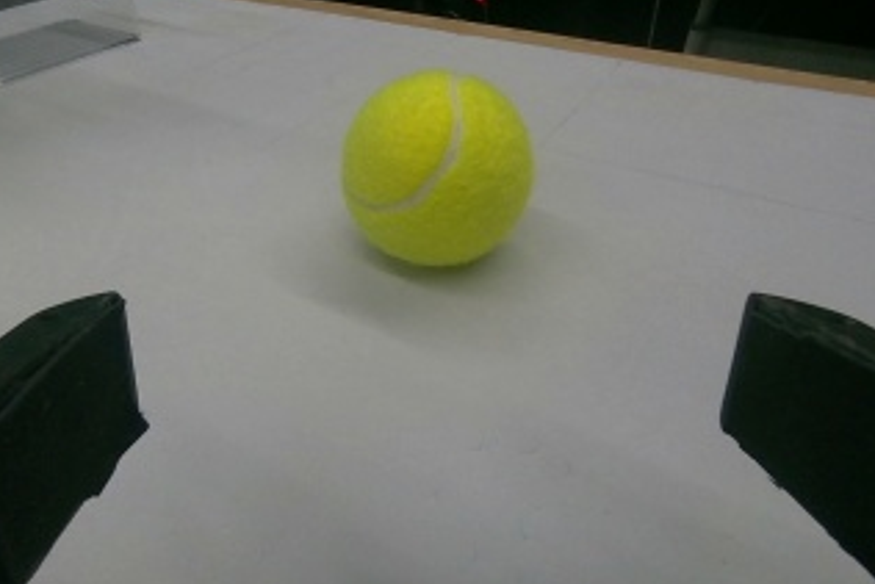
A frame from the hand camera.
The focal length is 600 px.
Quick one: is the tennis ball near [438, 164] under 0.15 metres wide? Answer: Yes
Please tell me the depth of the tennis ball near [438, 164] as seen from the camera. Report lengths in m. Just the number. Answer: 0.179
